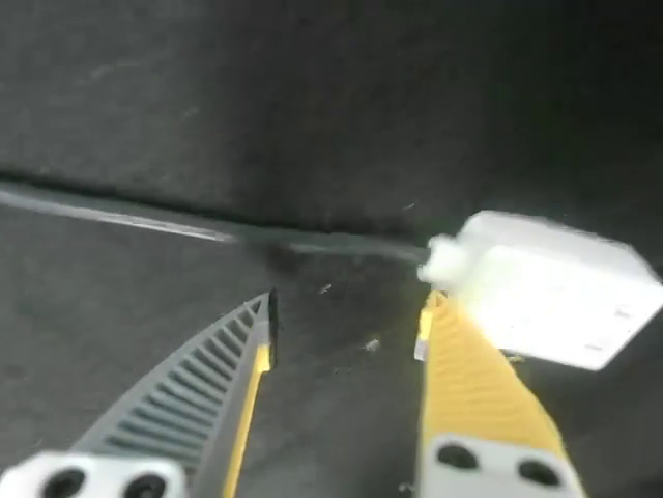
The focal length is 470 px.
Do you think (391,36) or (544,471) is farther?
(391,36)

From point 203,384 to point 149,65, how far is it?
6.8 centimetres

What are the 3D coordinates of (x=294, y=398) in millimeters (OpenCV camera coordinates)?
(-8, 53, 161)

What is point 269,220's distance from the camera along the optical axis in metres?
0.12

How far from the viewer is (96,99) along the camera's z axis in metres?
0.10

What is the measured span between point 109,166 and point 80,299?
0.143ft

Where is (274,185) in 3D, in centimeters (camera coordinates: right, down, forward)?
(-1.1, -1.4, 11.8)

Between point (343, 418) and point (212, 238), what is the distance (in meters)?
0.09

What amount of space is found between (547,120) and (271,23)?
2.66 inches

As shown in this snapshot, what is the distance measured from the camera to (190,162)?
0.374ft

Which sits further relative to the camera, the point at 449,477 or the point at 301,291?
the point at 301,291

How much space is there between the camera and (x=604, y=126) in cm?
11.3

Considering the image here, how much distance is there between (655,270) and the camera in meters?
0.14

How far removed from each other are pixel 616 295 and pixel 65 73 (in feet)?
0.45

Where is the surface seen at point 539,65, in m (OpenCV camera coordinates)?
(0.049, -0.039, 0.105)

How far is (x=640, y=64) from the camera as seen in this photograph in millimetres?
106

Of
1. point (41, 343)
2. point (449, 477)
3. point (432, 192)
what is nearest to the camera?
point (449, 477)

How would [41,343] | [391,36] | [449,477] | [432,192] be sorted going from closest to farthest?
[449,477] < [391,36] < [432,192] < [41,343]

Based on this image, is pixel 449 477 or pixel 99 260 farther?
pixel 99 260

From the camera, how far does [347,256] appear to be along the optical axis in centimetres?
13.1

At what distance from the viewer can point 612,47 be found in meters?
0.10

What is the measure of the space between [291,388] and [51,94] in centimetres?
10.9

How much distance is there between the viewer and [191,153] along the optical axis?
0.369 ft
